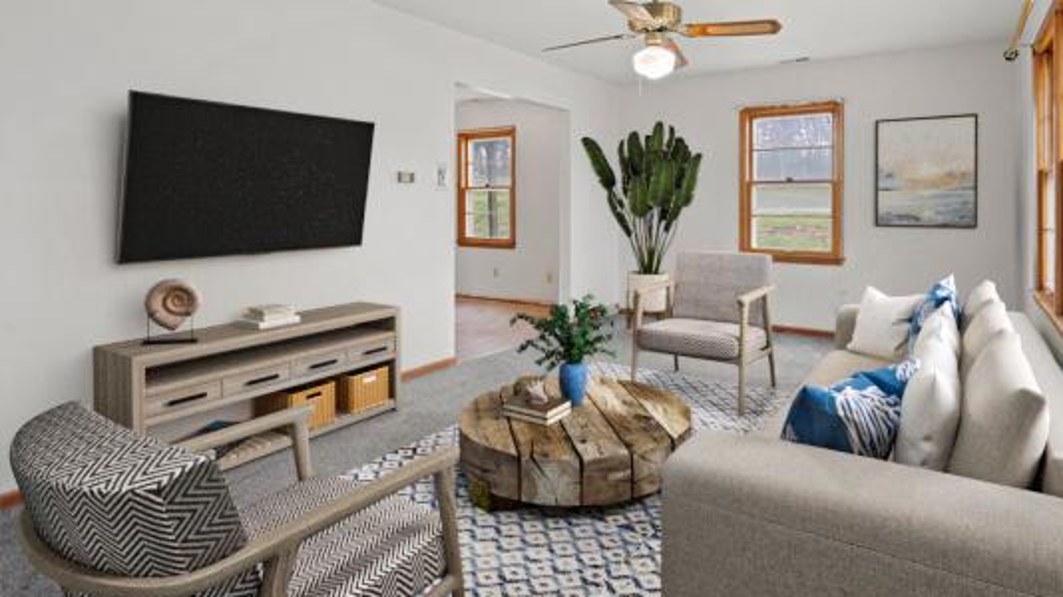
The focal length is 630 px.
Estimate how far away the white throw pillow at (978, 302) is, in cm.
283.0
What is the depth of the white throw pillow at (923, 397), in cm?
150.5
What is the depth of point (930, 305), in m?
2.887
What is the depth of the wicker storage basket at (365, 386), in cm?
352.9
